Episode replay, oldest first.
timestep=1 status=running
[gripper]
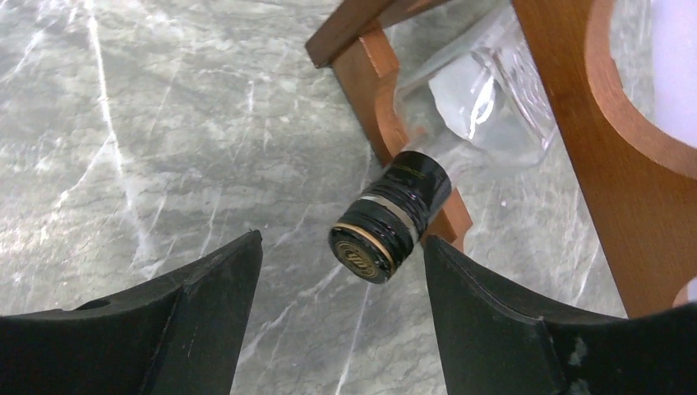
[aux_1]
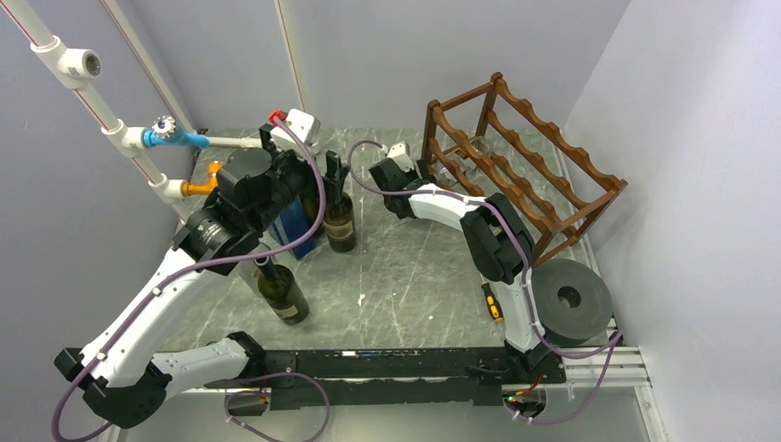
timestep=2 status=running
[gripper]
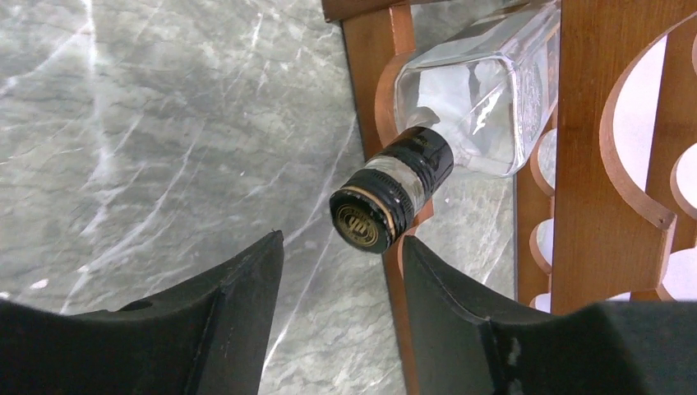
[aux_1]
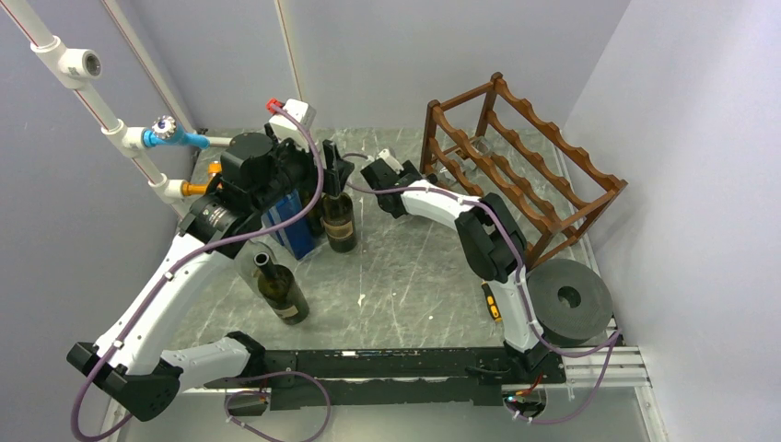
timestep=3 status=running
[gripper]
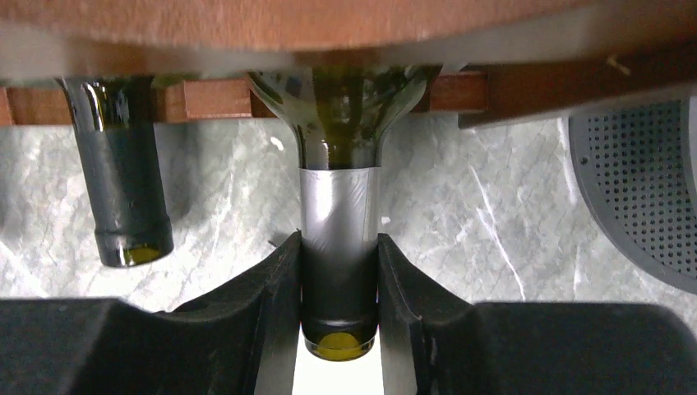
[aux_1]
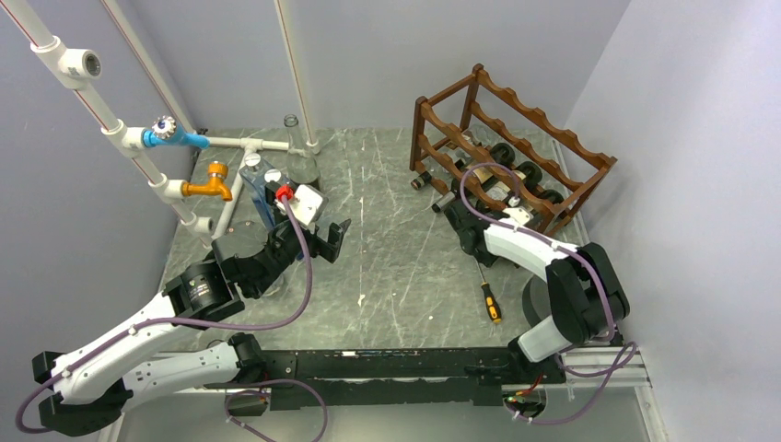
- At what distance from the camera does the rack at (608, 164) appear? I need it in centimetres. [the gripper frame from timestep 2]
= 13.1
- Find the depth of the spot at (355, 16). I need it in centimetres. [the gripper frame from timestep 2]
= 18.4
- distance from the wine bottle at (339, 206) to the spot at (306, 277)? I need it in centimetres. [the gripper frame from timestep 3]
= 3.0
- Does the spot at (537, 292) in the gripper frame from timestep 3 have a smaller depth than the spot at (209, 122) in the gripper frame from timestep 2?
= No.
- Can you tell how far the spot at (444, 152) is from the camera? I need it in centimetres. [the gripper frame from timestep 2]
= 15.4
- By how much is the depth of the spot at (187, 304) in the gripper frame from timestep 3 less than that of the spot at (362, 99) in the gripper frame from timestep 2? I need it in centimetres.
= 13.0
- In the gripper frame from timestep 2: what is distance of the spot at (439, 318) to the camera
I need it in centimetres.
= 8.0
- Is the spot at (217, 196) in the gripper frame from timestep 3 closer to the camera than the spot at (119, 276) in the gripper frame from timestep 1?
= No.
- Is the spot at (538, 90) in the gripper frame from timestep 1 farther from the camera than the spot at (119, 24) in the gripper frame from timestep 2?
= Yes.
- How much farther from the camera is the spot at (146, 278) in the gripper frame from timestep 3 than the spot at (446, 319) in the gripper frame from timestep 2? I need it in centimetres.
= 11.7
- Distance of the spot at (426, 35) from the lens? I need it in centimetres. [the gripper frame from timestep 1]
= 24.5
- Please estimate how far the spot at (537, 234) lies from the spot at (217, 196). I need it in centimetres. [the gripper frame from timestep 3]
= 16.8
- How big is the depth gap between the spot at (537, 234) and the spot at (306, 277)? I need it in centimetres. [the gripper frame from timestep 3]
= 6.0
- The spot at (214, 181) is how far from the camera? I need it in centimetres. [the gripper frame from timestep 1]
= 17.7
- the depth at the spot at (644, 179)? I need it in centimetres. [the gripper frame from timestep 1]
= 10.9
